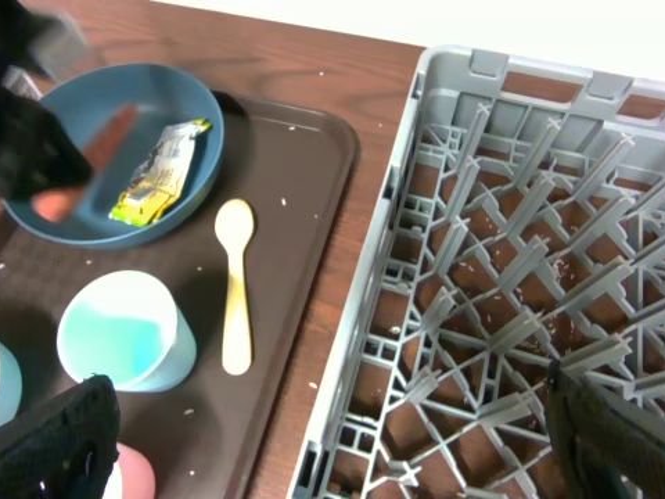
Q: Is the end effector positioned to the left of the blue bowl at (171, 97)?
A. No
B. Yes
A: A
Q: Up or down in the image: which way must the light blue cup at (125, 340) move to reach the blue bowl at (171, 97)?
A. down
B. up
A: B
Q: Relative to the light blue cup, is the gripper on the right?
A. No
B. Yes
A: B
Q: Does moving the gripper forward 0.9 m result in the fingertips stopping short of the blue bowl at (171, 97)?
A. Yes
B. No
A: B
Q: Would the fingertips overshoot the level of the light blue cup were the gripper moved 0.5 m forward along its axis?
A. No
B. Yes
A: B
